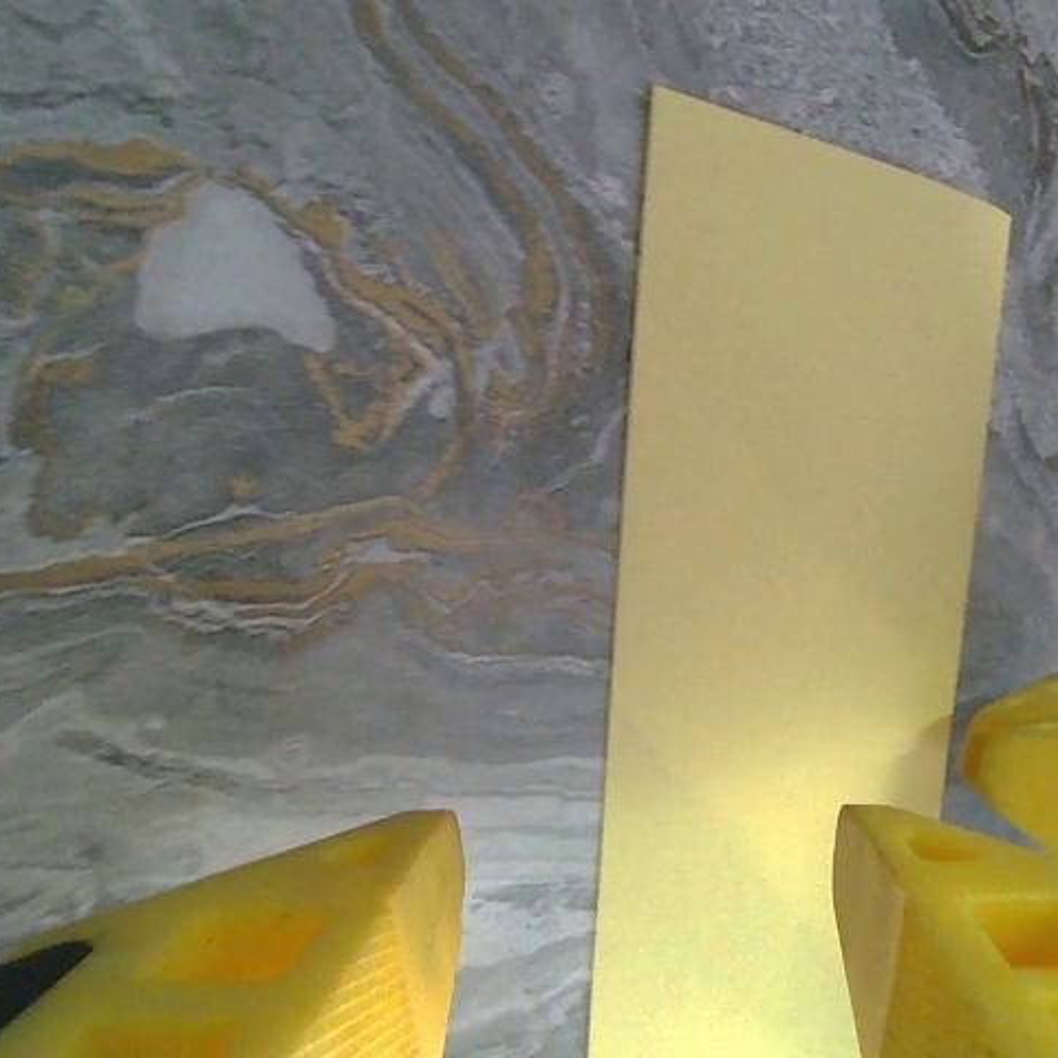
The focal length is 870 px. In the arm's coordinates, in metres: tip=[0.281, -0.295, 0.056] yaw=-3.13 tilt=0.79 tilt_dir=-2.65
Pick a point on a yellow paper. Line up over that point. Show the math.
Yellow paper: at (821, 292)
Spot straight below the gripper: (452, 753)
Error right in the picture ≈ 0.079 m
Error up in the picture ≈ 0.071 m
Picture right, in the arm's axes = (cos(yaw), sin(yaw)) = (cos(-3.13), sin(-3.13)) = (-1.000, -0.012)
Picture up, in the arm's axes = (-sin(yaw), cos(yaw)) = (0.012, -1.000)
Move = error right × picture right + error up × picture up = 0.079 × (-1.000, -0.012) + 0.071 × (0.012, -1.000) = (-0.078, -0.072) m
Target = tip + move = (0.281, -0.295) + (-0.078, -0.072) = (0.203, -0.367) m
Length of the move = √((-0.078)² + (-0.072)²) = 0.106 m
Lined up already (within 0.02 m)? 0.106 ≥ 0.02, so no
